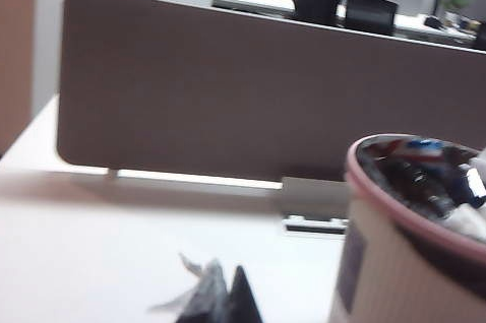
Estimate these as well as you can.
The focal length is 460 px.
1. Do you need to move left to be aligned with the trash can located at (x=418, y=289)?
no
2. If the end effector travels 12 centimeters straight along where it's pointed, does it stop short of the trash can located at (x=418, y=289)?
yes
